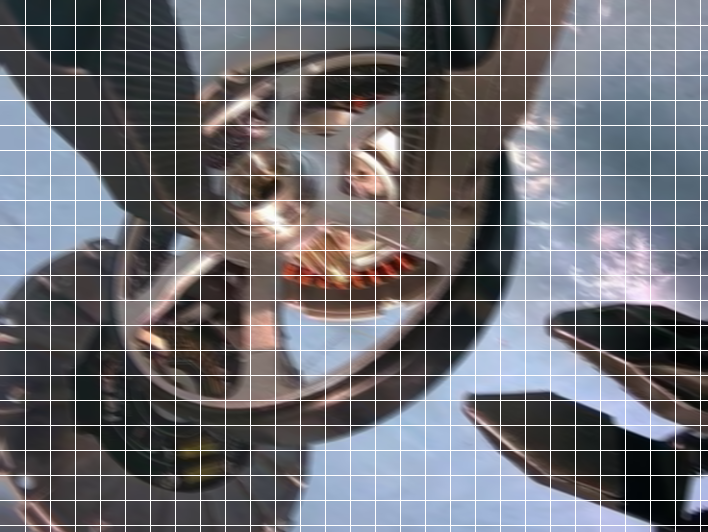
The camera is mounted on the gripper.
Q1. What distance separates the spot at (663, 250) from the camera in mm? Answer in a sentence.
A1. From the look of it, the spot at (663, 250) is 190 mm from the camera.

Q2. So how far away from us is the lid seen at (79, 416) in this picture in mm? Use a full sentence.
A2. The camera's distance to the lid seen at (79, 416) comes out to 110 mm.

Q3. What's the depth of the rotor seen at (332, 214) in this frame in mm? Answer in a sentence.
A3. In this image, the depth of the rotor seen at (332, 214) is roughly 89 mm.

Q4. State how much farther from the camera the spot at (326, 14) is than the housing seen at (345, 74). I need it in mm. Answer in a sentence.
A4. Seen from the camera, the spot at (326, 14) lies further off than the housing seen at (345, 74) by about 30 mm.

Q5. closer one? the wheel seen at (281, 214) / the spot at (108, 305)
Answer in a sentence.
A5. Comparing the wheel seen at (281, 214) with the spot at (108, 305), the nearer to the camera is the wheel seen at (281, 214).

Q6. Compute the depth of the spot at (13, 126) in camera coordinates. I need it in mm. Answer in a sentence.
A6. The distance from the camera to the spot at (13, 126) is 180 mm.

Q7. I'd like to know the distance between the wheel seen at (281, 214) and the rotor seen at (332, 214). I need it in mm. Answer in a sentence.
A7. The wheel seen at (281, 214) and the rotor seen at (332, 214) sit about 9 mm from each other.

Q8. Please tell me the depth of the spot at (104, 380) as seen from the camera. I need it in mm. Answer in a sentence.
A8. From where the picture was taken, the spot at (104, 380) is about 120 mm away.

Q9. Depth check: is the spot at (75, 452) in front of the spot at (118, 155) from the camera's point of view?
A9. nope

